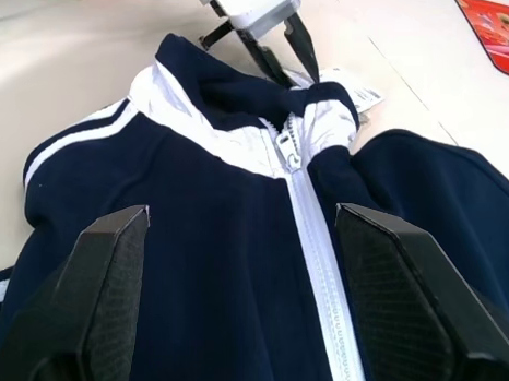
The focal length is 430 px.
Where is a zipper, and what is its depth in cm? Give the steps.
Position in the image: (317, 247)
Endpoints: (312, 284), (341, 277)
Span in pixels = sqrt((341 - 312)^2 + (284 - 277)^2) = 30 px
Real span ≈ 1.4 cm
Depth = focal length * real span / span in pixels = 430 * 1.4 / 30 = 20.1 cm
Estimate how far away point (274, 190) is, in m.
0.24
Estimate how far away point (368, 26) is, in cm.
48.3
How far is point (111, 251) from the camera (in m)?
0.07
